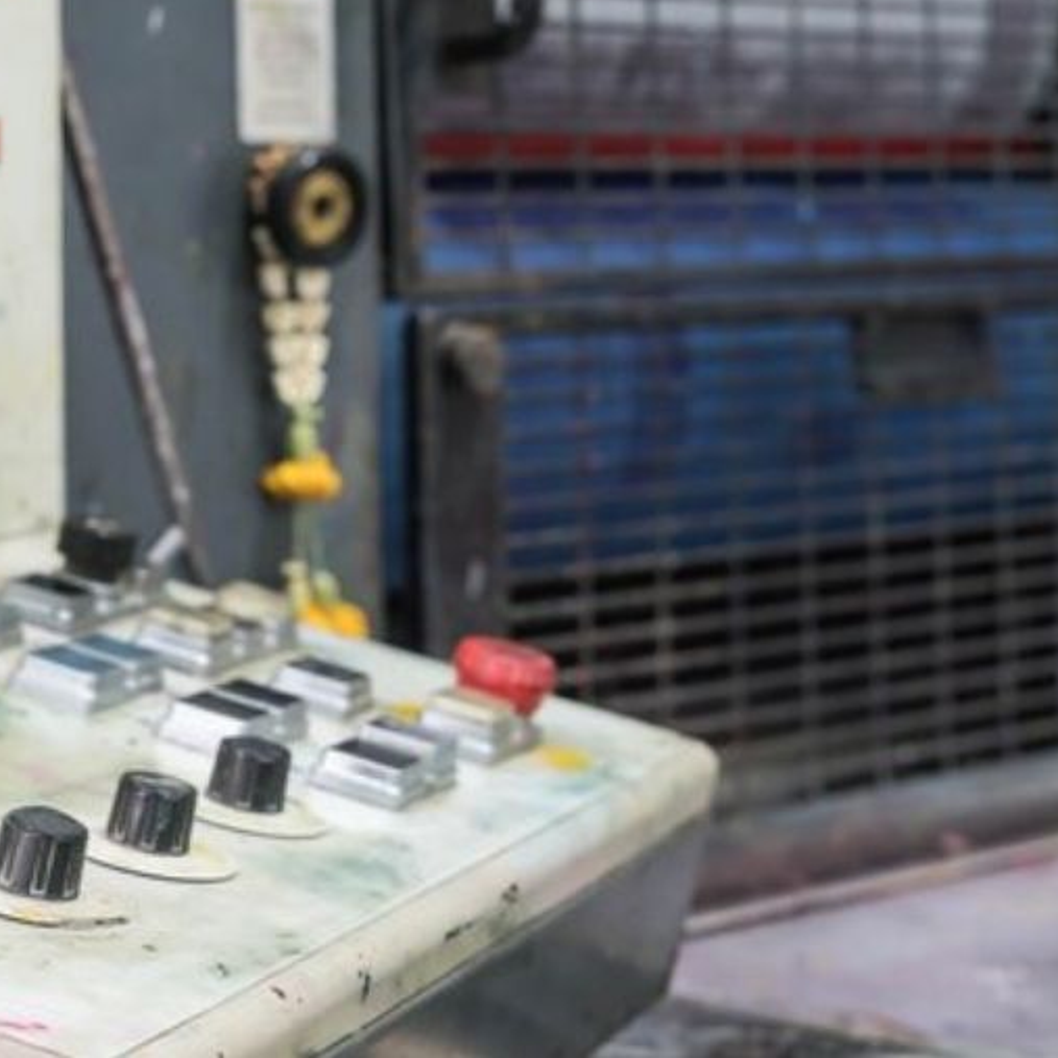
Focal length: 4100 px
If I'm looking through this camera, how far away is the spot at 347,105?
2.50 m
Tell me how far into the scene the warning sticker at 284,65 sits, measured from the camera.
2.46 m
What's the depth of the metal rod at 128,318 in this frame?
2.35 m
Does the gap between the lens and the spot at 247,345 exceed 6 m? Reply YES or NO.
NO
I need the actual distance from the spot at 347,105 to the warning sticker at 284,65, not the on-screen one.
0.06 m
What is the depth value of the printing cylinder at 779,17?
2.74 m
